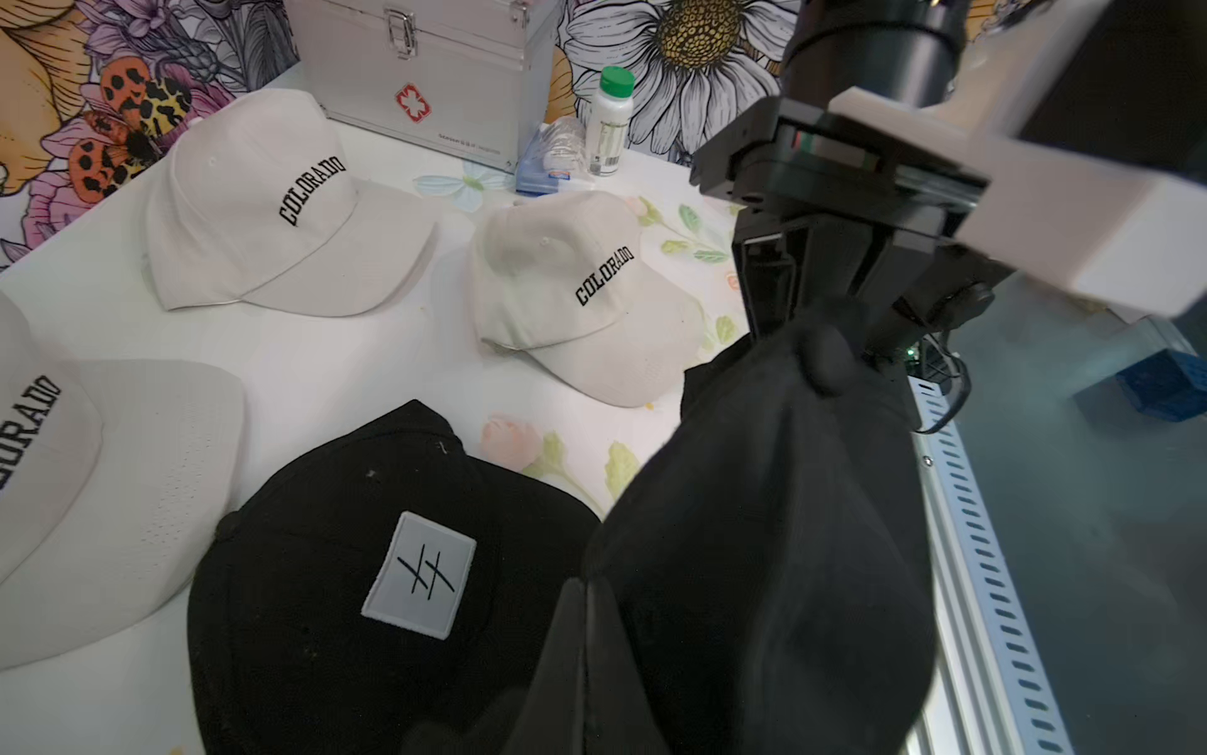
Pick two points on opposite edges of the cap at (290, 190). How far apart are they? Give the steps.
True size ≈ 19.7 cm
Edge pixels: (285, 310), (295, 90)
Size in the image = √((295 - 285)² + (310 - 90)²) = 220 px
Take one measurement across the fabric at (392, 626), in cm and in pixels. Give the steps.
True size ≈ 17.4 cm
Edge pixels: (223, 521), (499, 693)
Size in the image = √((499 - 223)² + (693 - 521)²) = 325 px
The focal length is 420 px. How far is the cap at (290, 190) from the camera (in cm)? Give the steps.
Depth = focal length × true size / size in the image = 420 × 19.7 / 220 = 37.6 cm
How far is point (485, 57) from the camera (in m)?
0.433
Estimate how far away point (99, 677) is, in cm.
22.8
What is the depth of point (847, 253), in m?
0.151
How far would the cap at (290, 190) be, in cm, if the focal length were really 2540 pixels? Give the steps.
Depth = focal length × true size / size in the image = 2540 × 19.7 / 220 = 227.4 cm
